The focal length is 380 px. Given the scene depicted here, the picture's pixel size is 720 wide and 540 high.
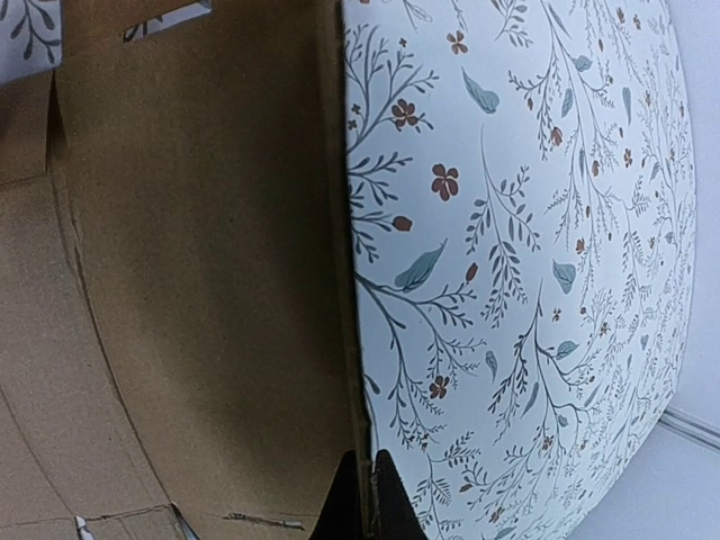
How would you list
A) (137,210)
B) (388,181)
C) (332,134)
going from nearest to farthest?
(137,210)
(332,134)
(388,181)

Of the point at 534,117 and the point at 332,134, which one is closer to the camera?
the point at 332,134

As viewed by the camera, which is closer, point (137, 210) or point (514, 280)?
point (137, 210)

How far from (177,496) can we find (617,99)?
0.37 meters

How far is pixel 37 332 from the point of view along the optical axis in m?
0.10

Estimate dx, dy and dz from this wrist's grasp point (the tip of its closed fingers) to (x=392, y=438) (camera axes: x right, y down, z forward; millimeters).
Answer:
(14, 35, 92)

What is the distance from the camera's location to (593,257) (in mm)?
243

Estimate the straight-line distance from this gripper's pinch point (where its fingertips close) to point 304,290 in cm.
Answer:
6.2

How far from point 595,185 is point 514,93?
0.10 meters

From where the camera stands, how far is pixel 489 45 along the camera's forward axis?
16.4 cm

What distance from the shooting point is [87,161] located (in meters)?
0.10

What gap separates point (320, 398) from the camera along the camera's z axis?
14.0cm

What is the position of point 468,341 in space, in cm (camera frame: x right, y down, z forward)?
(5.6, 3.9, 19.5)

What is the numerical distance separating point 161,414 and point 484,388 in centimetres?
17.2

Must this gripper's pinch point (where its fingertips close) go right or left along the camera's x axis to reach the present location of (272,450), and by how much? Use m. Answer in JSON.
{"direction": "left", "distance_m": 0.037}

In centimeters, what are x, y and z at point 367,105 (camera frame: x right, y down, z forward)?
(0.2, -6.4, 14.3)

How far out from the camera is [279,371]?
0.436ft

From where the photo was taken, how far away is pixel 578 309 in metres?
0.25

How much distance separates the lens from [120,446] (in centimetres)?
11.8

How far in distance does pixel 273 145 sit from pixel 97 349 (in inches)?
3.65

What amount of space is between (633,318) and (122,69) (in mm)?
419

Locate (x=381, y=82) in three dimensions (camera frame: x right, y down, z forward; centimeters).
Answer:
(0.8, -7.5, 14.3)

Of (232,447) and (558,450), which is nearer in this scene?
(232,447)

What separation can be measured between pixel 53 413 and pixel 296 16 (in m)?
0.17

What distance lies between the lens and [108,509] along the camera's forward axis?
11.9cm

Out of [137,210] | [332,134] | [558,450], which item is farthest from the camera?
[558,450]

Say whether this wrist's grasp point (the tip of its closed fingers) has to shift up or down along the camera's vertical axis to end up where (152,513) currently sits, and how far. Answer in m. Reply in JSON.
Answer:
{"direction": "down", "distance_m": 0.056}
